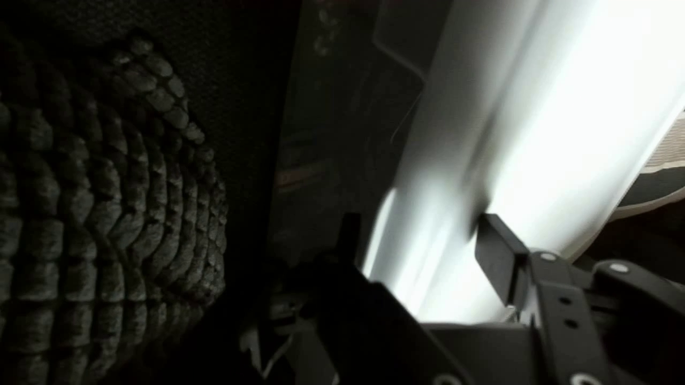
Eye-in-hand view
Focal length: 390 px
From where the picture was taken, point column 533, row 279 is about 109 mm away.
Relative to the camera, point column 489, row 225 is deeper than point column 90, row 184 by 27 mm.
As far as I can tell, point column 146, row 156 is 160 mm from the camera.
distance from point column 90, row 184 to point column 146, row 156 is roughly 37 mm
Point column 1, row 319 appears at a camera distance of 93 mm.
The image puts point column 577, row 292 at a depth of 98 mm.
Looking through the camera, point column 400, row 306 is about 94 mm away.
